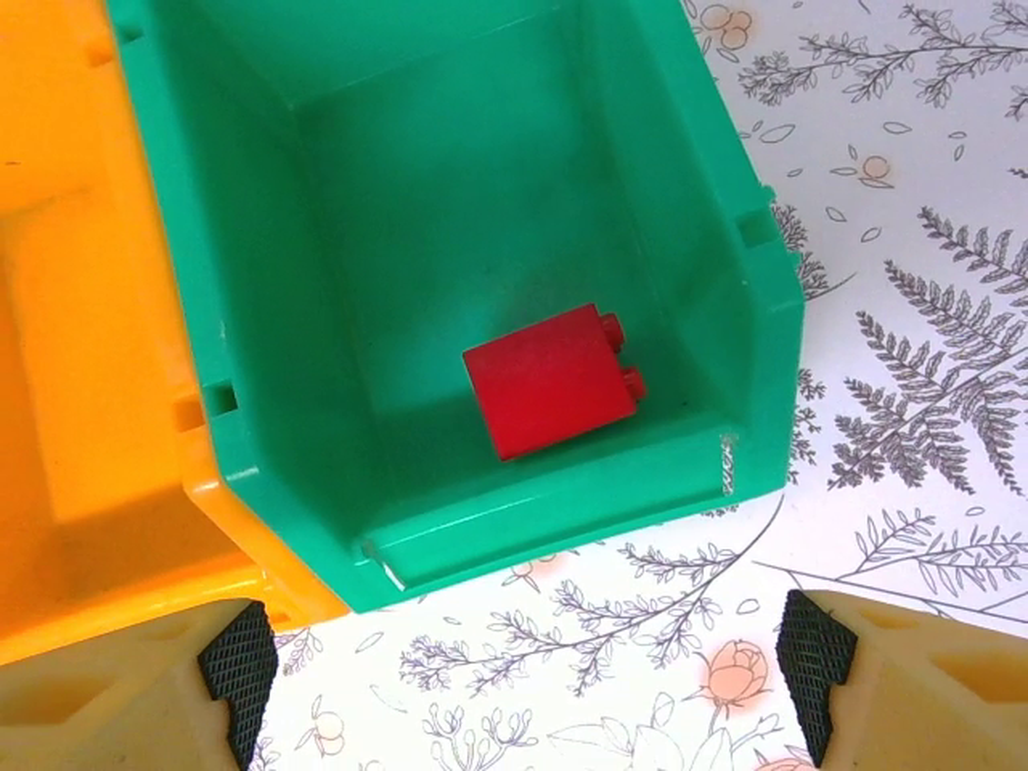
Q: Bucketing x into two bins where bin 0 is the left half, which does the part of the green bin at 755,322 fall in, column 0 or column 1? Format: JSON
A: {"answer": "column 1"}
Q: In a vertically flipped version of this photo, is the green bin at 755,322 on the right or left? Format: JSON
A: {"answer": "right"}
